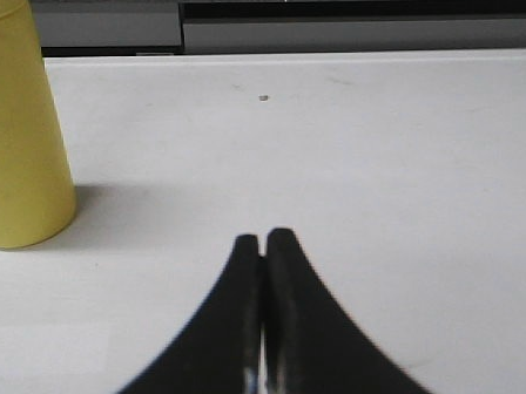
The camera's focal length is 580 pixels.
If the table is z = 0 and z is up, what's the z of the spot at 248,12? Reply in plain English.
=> Its height is 38 millimetres.
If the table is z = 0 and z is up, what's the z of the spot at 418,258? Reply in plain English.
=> It's 0 millimetres up.
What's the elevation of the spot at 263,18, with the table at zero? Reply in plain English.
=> Its height is 32 millimetres.
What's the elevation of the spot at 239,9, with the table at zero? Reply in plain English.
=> Its height is 41 millimetres.
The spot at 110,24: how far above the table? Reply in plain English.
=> Its height is 32 millimetres.
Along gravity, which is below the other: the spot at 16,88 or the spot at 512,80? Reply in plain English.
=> It's the spot at 512,80.
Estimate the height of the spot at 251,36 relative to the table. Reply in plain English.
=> Its height is 16 millimetres.
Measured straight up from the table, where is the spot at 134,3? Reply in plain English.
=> It's 54 millimetres up.
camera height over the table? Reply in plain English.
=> It's 247 millimetres up.
